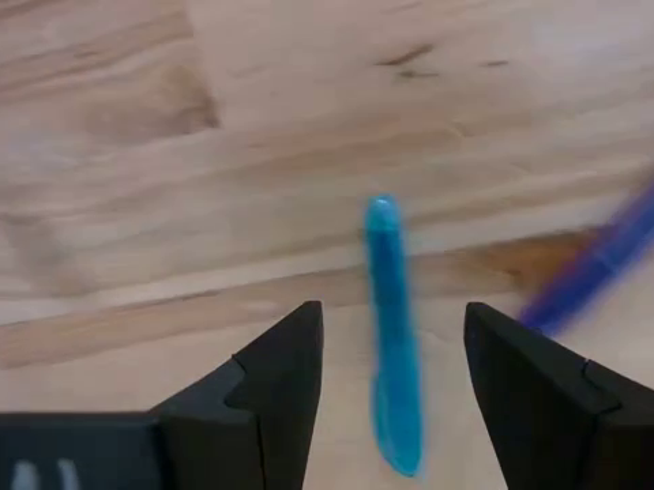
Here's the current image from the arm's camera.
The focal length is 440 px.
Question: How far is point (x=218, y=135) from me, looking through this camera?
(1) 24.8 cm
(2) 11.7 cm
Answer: 2

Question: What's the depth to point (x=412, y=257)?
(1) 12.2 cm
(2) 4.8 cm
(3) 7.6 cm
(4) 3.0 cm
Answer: 1

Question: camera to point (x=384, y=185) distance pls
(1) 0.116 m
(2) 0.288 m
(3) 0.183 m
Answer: 1

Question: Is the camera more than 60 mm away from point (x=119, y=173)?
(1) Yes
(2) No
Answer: 1

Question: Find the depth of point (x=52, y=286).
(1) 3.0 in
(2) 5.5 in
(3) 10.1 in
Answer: 2

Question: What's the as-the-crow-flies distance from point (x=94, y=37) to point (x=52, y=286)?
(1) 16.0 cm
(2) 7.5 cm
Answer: 2

